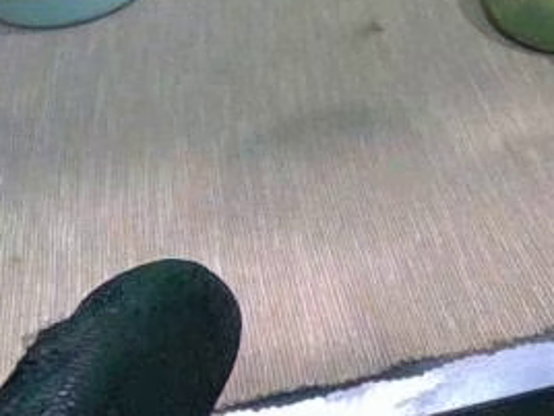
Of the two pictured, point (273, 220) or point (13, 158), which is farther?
point (13, 158)

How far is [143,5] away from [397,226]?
0.590 ft

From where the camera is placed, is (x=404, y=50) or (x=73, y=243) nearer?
(x=73, y=243)

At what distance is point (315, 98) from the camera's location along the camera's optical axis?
0.32 metres

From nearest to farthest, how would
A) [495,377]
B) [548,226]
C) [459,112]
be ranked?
[495,377], [548,226], [459,112]

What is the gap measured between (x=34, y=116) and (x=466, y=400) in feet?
0.65

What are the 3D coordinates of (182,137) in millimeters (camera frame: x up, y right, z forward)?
(25, -32, 311)

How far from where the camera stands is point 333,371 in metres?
0.23

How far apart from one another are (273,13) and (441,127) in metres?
0.11

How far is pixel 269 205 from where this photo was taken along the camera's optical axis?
0.28 meters

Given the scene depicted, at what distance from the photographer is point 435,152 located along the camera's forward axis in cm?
28.8

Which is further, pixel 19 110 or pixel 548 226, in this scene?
pixel 19 110

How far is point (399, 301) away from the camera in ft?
0.80

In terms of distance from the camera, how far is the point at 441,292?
0.796ft

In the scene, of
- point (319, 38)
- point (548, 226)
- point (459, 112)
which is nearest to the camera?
point (548, 226)

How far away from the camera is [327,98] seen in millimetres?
319

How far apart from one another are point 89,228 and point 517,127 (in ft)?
0.49

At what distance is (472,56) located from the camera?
32.8 centimetres

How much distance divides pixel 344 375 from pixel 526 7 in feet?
0.57

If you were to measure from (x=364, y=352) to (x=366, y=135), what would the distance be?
95mm

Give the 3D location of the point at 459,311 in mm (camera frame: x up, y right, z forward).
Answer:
(-30, 53, 237)

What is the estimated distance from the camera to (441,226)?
0.26 metres

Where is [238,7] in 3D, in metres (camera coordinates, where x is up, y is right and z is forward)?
(0.086, -0.015, 0.376)
